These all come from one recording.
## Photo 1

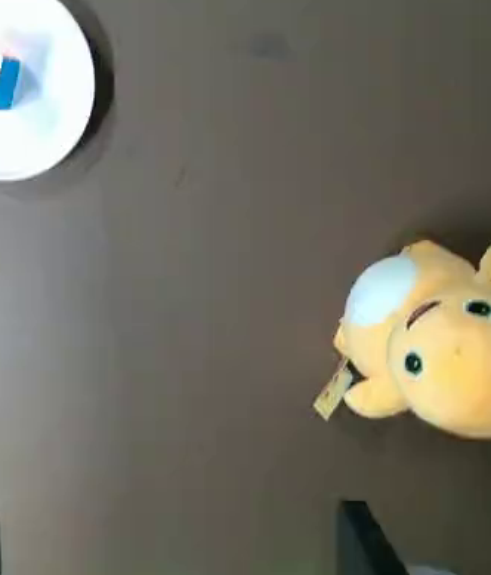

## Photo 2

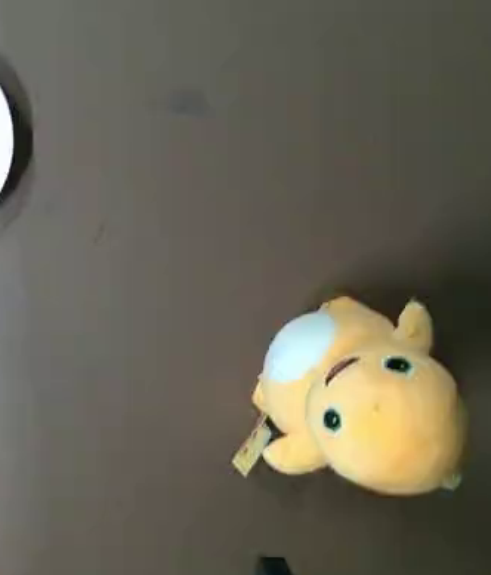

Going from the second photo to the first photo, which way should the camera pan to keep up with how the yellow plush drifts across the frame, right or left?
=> right
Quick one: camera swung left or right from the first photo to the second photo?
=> right
